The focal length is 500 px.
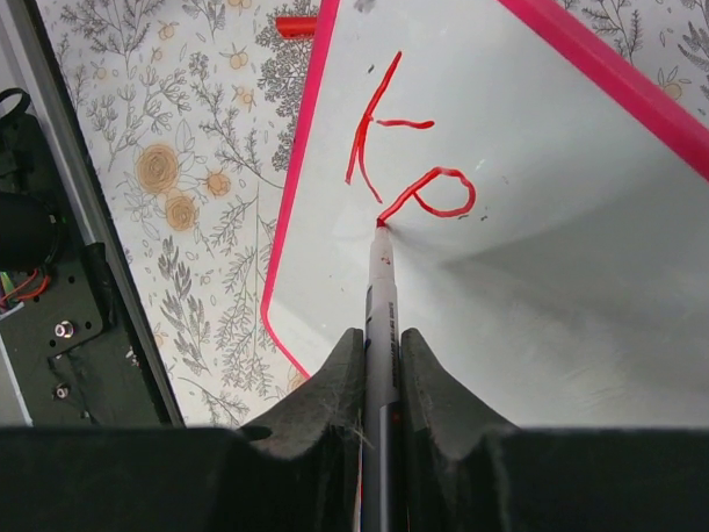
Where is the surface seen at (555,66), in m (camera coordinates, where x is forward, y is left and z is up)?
(0.108, -0.044, 0.044)

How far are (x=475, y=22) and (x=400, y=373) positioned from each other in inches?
3.31

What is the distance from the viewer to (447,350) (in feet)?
0.638

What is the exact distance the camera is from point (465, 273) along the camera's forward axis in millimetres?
165

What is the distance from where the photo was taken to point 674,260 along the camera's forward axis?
0.361 feet

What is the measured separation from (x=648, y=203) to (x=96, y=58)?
44.8cm

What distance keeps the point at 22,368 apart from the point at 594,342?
0.470m

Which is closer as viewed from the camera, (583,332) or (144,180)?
(583,332)

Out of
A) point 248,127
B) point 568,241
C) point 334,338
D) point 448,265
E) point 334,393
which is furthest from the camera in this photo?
point 248,127

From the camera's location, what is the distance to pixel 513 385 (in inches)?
6.91

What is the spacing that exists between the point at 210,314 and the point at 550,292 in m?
0.302

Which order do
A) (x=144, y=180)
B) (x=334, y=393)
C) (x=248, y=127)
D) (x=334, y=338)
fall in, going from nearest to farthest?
(x=334, y=393), (x=334, y=338), (x=248, y=127), (x=144, y=180)

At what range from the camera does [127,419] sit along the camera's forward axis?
0.413 m

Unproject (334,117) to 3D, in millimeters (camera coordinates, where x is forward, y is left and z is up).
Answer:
(171, 6, 50)

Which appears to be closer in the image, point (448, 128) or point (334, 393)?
point (334, 393)

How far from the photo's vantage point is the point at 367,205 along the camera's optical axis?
0.608 feet

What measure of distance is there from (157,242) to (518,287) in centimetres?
32.9

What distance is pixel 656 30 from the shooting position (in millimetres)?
298

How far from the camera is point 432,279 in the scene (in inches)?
7.03

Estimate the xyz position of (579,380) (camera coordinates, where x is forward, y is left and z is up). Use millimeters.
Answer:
(151, -70, -36)

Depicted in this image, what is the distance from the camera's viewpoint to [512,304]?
6.13 inches

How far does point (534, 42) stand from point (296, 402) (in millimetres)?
91

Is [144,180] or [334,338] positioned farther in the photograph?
[144,180]
